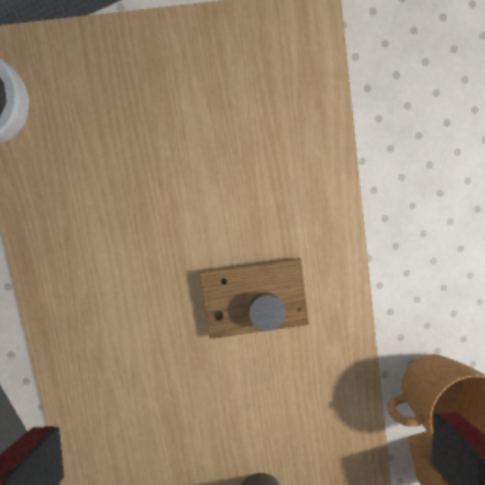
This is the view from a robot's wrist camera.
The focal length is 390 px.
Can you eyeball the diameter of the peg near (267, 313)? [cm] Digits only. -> 3.8
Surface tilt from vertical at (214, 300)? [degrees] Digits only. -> 90
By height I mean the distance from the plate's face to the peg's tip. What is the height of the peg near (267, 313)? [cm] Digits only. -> 2.4
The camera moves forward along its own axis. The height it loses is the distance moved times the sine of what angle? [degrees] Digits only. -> 88
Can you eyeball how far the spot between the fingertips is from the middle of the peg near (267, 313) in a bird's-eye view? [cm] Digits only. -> 3.3
